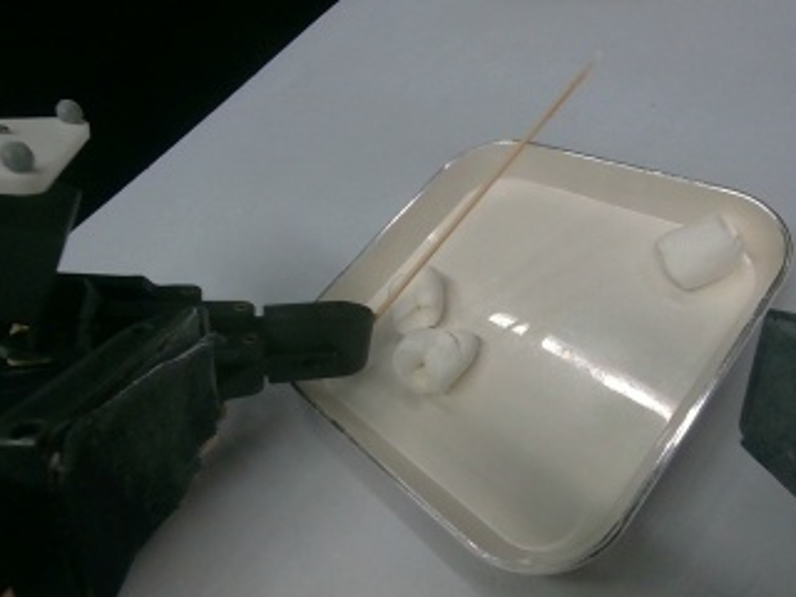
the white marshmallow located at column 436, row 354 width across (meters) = 0.031
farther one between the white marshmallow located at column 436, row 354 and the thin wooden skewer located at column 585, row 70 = thin wooden skewer
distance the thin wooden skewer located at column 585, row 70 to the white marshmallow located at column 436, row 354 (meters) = 0.188
